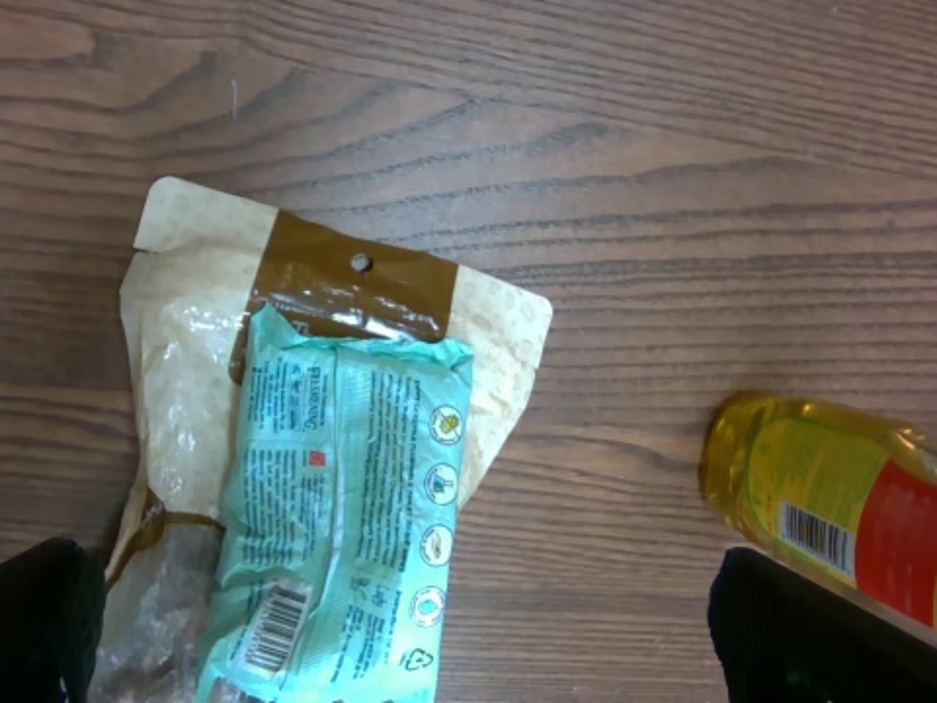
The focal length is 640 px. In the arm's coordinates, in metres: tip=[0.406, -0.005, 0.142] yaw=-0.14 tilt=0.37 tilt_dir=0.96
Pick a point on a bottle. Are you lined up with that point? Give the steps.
Bottle: pixel (863, 520)
Where the gripper would land: (335, 419)
Error right in the image ≈ 0.167 m
Error up in the image ≈ -0.031 m
Image right, in the arm's axes = (cos(yaw), sin(yaw)) = (cos(-0.14), sin(-0.14)) = (0.990, -0.140)
Image up, in the arm's axes = (-sin(yaw), cos(yaw)) = (0.140, 0.990)
Move = error right · image right + error up · image up = 0.167 · (0.990, -0.140) + (-0.031) · (0.140, 0.990) = (0.161, -0.054) m
Target = tip + move = (0.406, -0.005) + (0.161, -0.054) = (0.567, -0.059) m
Distance to move = √(0.161² + (-0.054)²) = 0.170 m
Lined up (within 0.02 m)? 0.170 ≥ 0.02, so no
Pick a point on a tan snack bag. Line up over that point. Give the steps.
Tan snack bag: pixel (194, 370)
Where the gripper would land: (335, 419)
Error right in the image ≈ -0.045 m
Error up in the image ≈ 0.014 m
Image right, in the arm's axes = (cos(yaw), sin(yaw)) = (cos(-0.14), sin(-0.14)) = (0.990, -0.140)
Image up, in the arm's axes = (-sin(yaw), cos(yaw)) = (0.140, 0.990)
Move = error right · image right + error up · image up = -0.045 · (0.990, -0.140) + 0.014 · (0.140, 0.990) = (-0.043, 0.020) m
Target = tip + move = (0.406, -0.005) + (-0.043, 0.020) = (0.363, 0.015) m
Distance to move = √((-0.043)² + 0.020²) = 0.047 m
Lined up before moving (within 0.02 m)? 0.047 ≥ 0.02, so no
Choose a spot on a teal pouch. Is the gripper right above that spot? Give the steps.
Teal pouch: pixel (348, 506)
Where the gripper would land: (335, 419)
Error right in the image ≈ 0.004 m
Error up in the image ≈ -0.027 m
Image right, in the arm's axes = (cos(yaw), sin(yaw)) = (cos(-0.14), sin(-0.14)) = (0.990, -0.140)
Image up, in the arm's axes = (-sin(yaw), cos(yaw)) = (0.140, 0.990)
Move = error right · image right + error up · image up = 0.004 · (0.990, -0.140) + (-0.027) · (0.140, 0.990) = (0.000, -0.027) m
Target = tip + move = (0.406, -0.005) + (0.000, -0.027) = (0.406, -0.032) m
Distance to move = √(0.000² + (-0.027)²) = 0.027 m
Lined up (within 0.02 m)? 0.027 ≥ 0.02, so no
